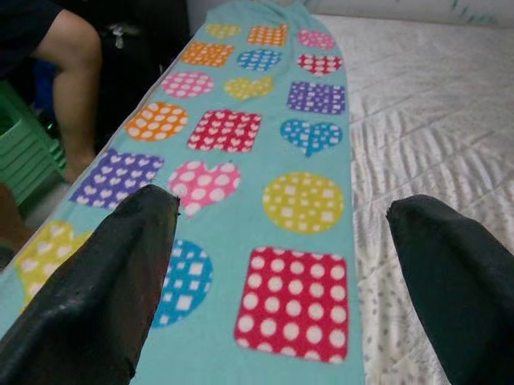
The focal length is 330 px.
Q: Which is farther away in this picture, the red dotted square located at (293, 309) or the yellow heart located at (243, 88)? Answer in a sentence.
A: It's the yellow heart.
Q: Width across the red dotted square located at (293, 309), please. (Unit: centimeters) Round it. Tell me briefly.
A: Roughly 13 centimeters.
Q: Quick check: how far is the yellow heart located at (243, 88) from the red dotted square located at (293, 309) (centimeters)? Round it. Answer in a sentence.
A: It's about 55 centimeters.
